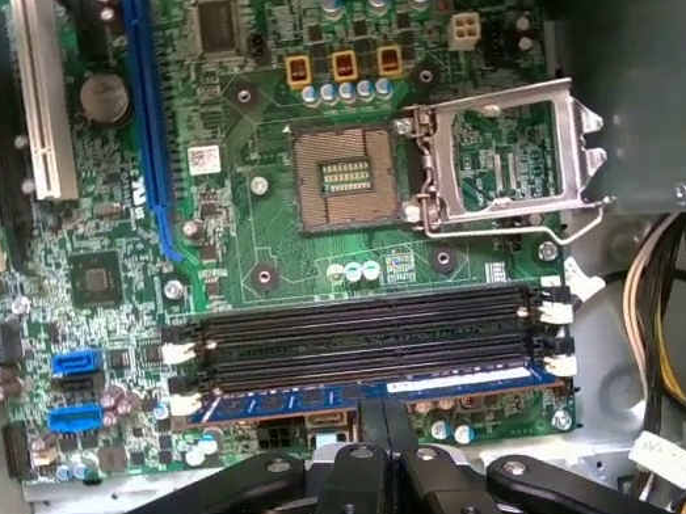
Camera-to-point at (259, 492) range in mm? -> The picture puts the point at (259, 492) at a depth of 99 mm.
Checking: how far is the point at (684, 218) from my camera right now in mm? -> Looking through the camera, the point at (684, 218) is about 199 mm away.
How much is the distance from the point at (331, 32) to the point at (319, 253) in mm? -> The point at (331, 32) and the point at (319, 253) sit about 91 mm from each other.
